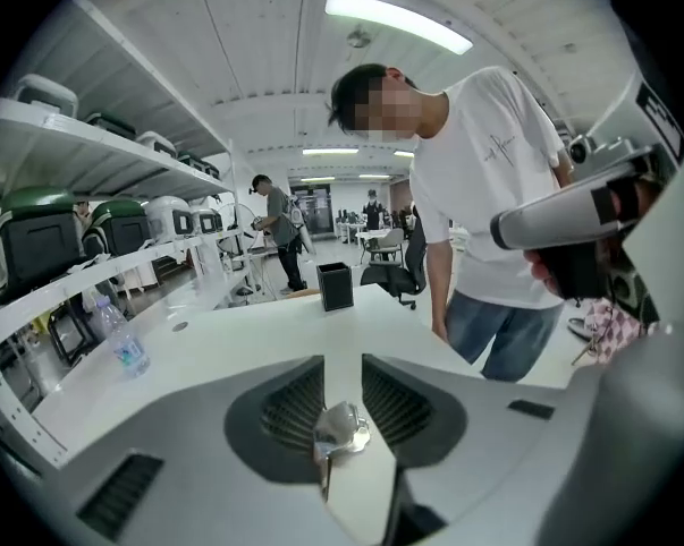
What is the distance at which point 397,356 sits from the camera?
12.05 inches

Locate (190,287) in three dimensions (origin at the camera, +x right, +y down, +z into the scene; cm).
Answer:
(-132.2, 12.0, 119.6)

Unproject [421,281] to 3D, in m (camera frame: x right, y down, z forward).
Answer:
(0.674, 0.071, 1.379)

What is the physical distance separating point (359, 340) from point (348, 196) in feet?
15.80

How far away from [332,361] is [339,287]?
210 millimetres

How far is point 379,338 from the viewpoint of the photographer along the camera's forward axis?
1.181ft

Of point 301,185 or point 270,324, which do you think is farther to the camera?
point 301,185

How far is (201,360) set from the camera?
0.29m

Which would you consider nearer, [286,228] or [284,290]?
[286,228]

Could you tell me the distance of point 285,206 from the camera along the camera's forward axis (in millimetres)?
1826

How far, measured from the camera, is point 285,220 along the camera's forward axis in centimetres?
183.5

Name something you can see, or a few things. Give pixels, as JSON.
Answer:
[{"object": "spoon", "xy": [343, 427]}]

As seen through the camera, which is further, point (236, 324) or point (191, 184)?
point (191, 184)

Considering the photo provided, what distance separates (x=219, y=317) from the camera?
47.3cm

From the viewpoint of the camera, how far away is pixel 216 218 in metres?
1.23

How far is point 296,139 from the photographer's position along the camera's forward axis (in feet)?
9.82

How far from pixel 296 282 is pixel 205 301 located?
4.290 ft

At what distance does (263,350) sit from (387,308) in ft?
1.11
